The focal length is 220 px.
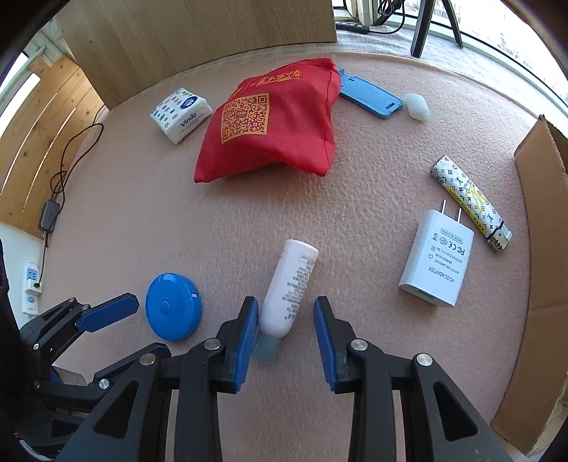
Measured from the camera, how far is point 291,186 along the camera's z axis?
0.498ft

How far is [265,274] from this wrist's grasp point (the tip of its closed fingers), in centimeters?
2.6

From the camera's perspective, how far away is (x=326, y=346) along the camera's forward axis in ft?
0.271

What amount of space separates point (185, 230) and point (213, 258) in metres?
0.039

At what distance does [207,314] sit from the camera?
0.465 feet

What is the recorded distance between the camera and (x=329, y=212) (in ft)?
0.460

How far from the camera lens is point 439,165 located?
0.119 m

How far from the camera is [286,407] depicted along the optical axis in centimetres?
11.4

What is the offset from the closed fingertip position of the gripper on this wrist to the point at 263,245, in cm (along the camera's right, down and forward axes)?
(-1.5, -3.7, 1.6)

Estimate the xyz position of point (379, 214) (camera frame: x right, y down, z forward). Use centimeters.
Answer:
(6.1, -2.1, 13.2)

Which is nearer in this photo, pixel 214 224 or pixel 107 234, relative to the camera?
pixel 214 224

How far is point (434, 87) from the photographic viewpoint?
0.148 m

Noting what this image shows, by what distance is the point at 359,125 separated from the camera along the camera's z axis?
0.502 ft

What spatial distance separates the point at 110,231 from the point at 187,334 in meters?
0.169

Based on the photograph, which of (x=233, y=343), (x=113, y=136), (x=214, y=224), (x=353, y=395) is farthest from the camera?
(x=113, y=136)

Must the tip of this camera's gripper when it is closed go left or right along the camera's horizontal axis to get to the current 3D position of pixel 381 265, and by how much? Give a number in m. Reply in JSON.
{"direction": "right", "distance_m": 0.057}

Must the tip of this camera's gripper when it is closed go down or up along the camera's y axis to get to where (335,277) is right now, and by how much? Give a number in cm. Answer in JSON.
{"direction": "up", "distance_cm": 1.8}

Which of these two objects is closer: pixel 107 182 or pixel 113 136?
pixel 107 182

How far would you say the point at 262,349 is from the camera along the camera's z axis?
0.376 ft

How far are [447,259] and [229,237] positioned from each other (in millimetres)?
141

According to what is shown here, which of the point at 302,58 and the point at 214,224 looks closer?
the point at 214,224

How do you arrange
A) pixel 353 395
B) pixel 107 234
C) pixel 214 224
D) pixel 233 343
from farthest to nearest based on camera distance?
pixel 107 234
pixel 214 224
pixel 353 395
pixel 233 343

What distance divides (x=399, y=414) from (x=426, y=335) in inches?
2.20

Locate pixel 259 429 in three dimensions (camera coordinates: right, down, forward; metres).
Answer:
(-0.018, 0.126, 0.112)

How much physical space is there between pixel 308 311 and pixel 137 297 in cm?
15.1

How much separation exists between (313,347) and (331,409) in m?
0.045

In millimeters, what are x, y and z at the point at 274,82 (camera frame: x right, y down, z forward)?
(-8, -115, 121)
